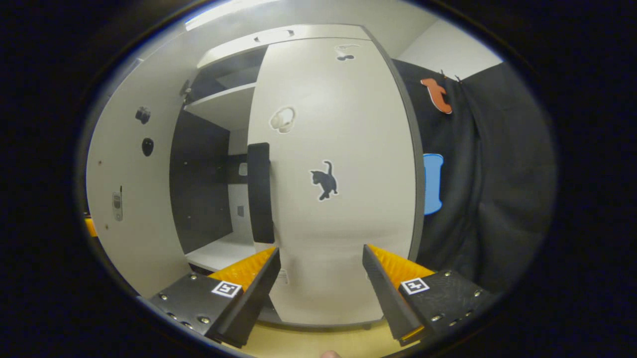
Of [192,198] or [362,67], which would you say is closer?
[362,67]

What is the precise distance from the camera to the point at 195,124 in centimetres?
31.3

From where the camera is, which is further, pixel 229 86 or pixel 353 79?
pixel 229 86

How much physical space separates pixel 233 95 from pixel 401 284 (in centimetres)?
44.7

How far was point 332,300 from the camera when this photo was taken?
0.215 meters

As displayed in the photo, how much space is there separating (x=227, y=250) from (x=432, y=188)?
778 millimetres

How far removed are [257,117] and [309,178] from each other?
0.440ft

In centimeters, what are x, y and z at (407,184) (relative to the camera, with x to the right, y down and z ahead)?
(12.5, 0.3, 20.2)

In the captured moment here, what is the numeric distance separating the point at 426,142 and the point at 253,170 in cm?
67.6

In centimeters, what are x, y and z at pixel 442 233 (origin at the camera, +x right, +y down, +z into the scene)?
(58.3, 27.1, 54.8)

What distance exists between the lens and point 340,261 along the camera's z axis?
0.693 ft

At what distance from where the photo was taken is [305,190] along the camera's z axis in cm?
21.1

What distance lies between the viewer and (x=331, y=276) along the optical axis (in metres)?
0.213

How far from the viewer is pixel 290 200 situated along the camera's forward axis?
0.212m

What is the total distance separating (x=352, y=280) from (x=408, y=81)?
2.987 ft

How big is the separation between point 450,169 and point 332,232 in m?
0.681

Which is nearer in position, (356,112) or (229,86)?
(356,112)

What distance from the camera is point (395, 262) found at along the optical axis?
10.4 cm

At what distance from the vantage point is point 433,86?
0.529m

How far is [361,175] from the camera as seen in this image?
0.207m

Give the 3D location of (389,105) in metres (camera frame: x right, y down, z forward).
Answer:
(0.108, -0.135, 0.201)

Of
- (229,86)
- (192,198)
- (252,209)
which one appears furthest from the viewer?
(229,86)

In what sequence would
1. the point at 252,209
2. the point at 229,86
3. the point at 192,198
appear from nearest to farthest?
the point at 252,209
the point at 192,198
the point at 229,86
